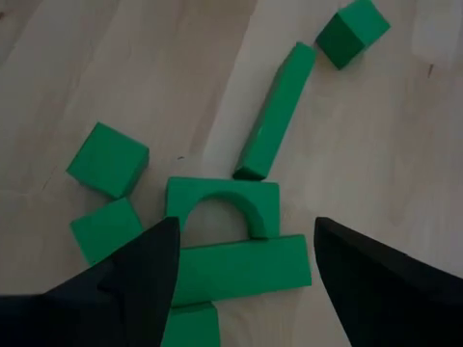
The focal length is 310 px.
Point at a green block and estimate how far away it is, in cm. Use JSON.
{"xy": [260, 149], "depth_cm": 18.3}
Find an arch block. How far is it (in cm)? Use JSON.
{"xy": [252, 197], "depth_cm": 16.6}
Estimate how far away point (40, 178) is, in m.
0.171
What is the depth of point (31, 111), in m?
0.178
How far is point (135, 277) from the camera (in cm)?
6.5
